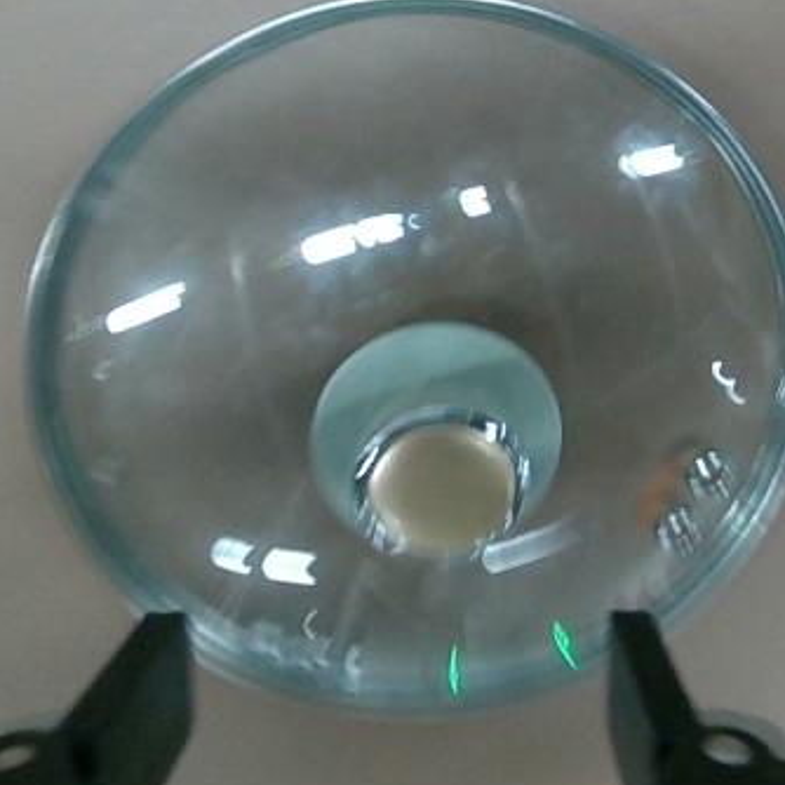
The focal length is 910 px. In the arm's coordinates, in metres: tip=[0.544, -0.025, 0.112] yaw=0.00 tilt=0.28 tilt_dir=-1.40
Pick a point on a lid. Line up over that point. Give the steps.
Lid: at (287, 339)
Going straight down, the gripper lands at: (400, 451)
Offset right in the picture ≈ -0.034 m
Offset up in the picture ≈ 0.008 m
Picture right, in the arm's axes = (cos(yaw), sin(yaw)) = (cos(0.00), sin(0.00)) = (1.000, 0.000)
Picture up, in the arm's axes = (-sin(yaw), cos(yaw)) = (0.000, 1.000)
Move = offset right × picture right + offset up × picture up = -0.034 × (1.000, 0.000) + 0.008 × (0.000, 1.000) = (-0.034, 0.008) m
Target = tip + move = (0.544, -0.025) + (-0.034, 0.008) = (0.510, -0.017) m
Distance to move = √((-0.034)² + 0.008²) = 0.035 m
Lined up to begin with (within 0.02 m)? 0.035 ≥ 0.02, so no
